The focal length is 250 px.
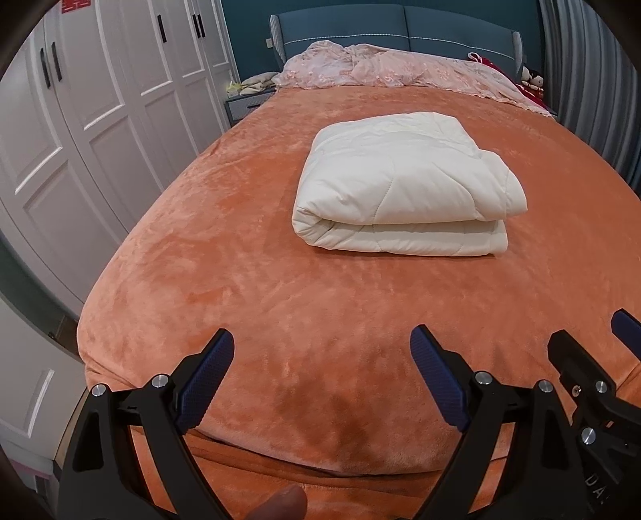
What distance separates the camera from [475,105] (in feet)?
2.508

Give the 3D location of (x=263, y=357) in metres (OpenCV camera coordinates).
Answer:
(-0.053, 0.090, 0.211)

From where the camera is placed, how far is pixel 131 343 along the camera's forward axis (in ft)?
0.737

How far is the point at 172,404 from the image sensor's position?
6.0 centimetres

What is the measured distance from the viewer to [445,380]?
0.072m

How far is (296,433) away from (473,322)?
0.190 m

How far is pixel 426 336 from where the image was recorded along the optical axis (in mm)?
97

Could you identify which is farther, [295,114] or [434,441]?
[295,114]

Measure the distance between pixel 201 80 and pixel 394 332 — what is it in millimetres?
1866

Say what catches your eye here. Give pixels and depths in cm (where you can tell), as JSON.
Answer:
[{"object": "pink floral cover", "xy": [381, 67], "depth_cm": 102.1}, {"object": "cream quilted blanket", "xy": [405, 184], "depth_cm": 21.3}, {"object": "orange plush bed cover", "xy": [280, 288], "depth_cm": 26.2}, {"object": "blue headboard", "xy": [400, 28]}]

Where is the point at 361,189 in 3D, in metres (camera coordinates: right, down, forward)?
(0.039, -0.067, 0.226)

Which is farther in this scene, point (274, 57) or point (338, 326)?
point (274, 57)

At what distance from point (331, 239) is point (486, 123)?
0.773 metres

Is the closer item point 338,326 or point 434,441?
point 434,441

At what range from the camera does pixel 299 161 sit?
0.473 metres

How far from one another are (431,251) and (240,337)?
221mm

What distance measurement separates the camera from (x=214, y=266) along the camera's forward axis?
0.296m

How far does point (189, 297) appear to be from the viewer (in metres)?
0.265
